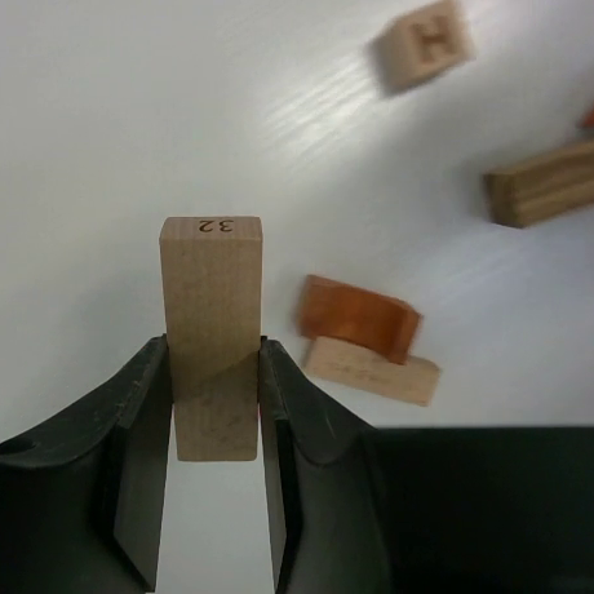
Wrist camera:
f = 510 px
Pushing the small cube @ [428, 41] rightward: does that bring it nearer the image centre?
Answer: No.
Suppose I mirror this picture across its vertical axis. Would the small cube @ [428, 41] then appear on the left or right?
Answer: Left.
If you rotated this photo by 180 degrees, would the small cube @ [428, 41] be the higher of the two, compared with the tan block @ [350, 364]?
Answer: No.
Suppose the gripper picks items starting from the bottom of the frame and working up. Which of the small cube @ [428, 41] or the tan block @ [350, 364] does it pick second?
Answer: The small cube.
